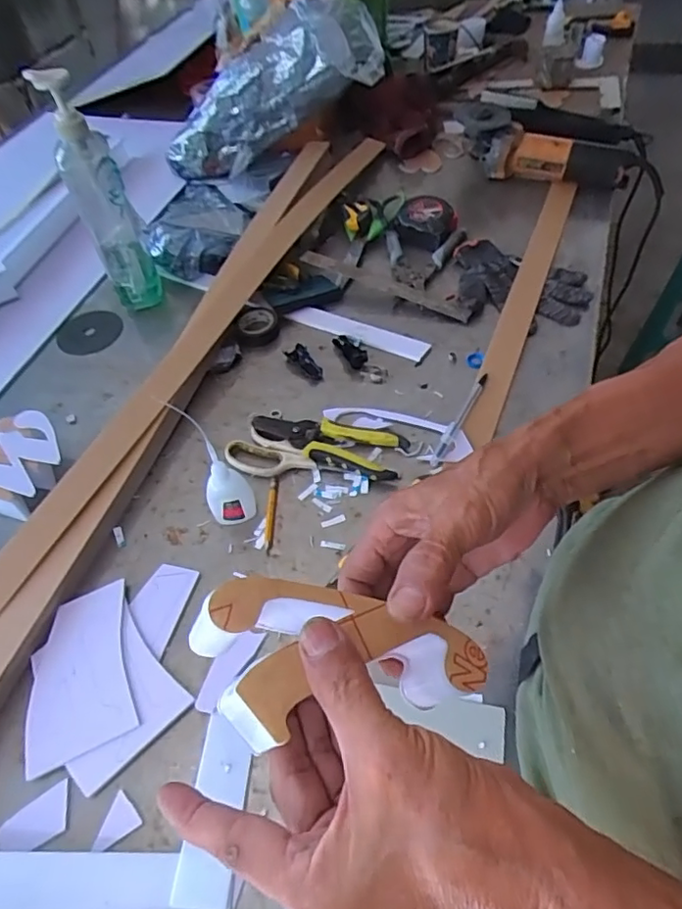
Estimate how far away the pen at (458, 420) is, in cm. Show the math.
Edges: (486, 373), (432, 465)
Actual size parallel to the image plane ≈ 12.0 cm
Size in the image = √((486 - 432)² + (465 - 373)²) = 107 px
Focal length ≈ 580 px
Depth = focal length · actual size / size in the image = 580 · 12.0 / 107 = 65.0 cm
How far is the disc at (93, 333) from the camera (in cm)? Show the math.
Edges: (56, 344), (123, 322)
Actual size parallel to the image plane ≈ 9.6 cm
Size in the image = √((123 - 56)² + (344 - 322)²) = 71 px
Depth = focal length · actual size / size in the image = 580 · 9.6 / 71 = 78.4 cm
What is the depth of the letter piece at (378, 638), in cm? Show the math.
Edges: (219, 711), (474, 641)
Actual size parallel to the image plane ≈ 12.6 cm
Size in the image = √((474 - 219)² + (711 - 641)²) = 264 px
Depth = focal length · actual size / size in the image = 580 · 12.6 / 264 = 27.7 cm
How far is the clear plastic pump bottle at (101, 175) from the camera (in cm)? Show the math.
Edges: (41, 69), (153, 308)
Actual size parallel to the image plane ≈ 32.8 cm
Size in the image = √((153 - 41)² + (308 - 69)²) = 264 px
Depth = focal length · actual size / size in the image = 580 · 32.8 / 264 = 72.1 cm
